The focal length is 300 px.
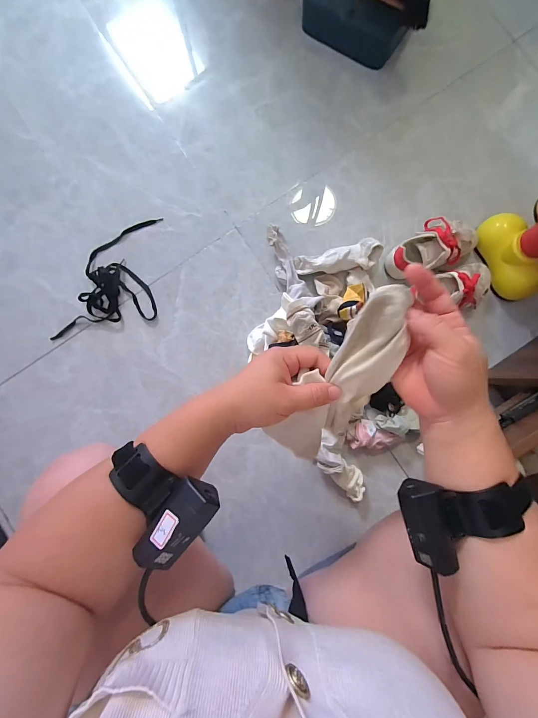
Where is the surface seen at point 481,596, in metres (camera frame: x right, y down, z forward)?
(0.172, 0.192, 0.243)

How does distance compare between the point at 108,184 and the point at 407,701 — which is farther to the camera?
the point at 108,184

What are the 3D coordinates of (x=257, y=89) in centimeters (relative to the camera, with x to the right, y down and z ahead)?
(-2.9, -66.2, 74.0)

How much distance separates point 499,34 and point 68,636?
133.3 cm

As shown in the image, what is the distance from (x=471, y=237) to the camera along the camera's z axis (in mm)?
639

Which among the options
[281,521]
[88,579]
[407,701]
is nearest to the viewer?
[407,701]

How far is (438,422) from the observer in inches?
10.55

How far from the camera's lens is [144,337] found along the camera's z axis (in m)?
0.705

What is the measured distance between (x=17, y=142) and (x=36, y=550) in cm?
96.0

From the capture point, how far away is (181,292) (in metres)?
0.709

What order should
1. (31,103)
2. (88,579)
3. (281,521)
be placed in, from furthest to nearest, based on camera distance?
(31,103) > (281,521) > (88,579)

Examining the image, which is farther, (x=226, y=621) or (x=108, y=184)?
(x=108, y=184)

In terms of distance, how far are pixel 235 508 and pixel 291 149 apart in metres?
0.859

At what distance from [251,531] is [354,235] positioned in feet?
2.364

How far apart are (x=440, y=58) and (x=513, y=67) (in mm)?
171

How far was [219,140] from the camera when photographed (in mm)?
728

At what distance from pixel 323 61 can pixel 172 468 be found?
1004 millimetres

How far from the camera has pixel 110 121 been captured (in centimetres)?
73.5

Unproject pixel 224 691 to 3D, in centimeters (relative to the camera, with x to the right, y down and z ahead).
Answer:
(-2.5, 18.4, 16.6)

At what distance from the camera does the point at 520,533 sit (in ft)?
0.786

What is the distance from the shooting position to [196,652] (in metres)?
0.189

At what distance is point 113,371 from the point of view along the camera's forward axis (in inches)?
27.85

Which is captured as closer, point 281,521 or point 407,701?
point 407,701
